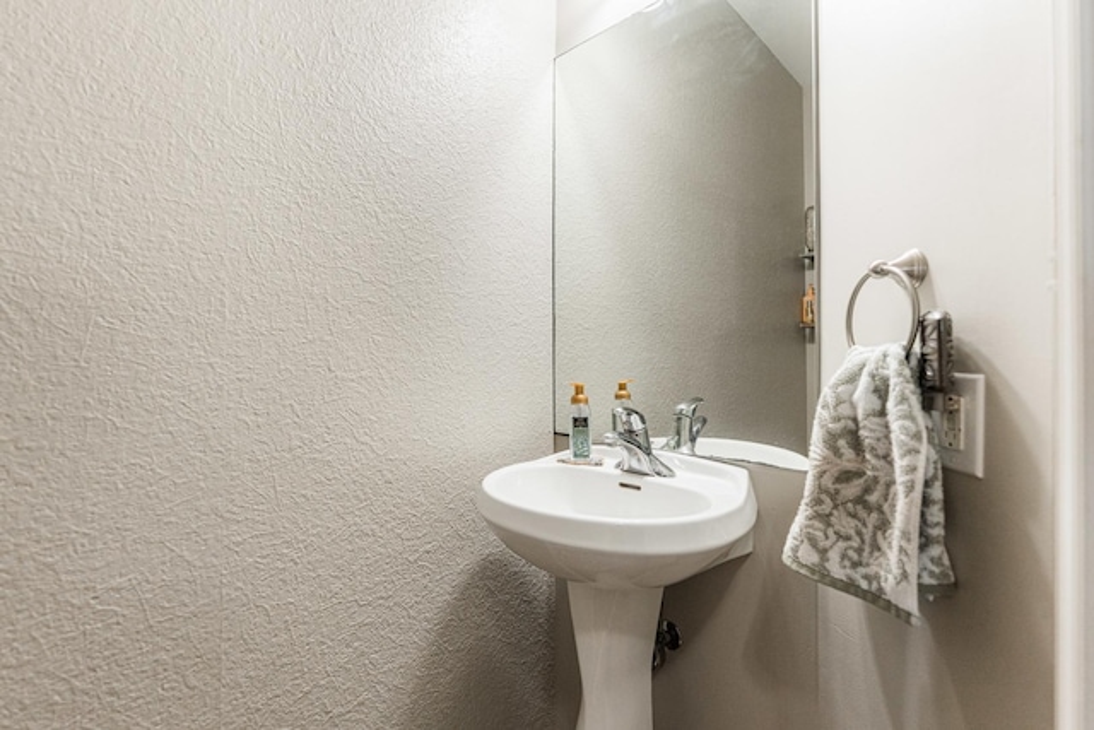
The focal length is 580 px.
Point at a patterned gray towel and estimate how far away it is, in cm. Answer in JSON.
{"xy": [872, 489], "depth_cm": 76.7}
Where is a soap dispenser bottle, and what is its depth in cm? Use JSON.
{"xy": [580, 426], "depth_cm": 120.7}
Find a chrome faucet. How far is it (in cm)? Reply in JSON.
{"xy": [635, 445], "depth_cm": 111.6}
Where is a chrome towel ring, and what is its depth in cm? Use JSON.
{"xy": [905, 279], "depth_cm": 77.5}
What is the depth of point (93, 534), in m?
0.748
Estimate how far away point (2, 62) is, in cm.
69.5
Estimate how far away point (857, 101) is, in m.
0.903
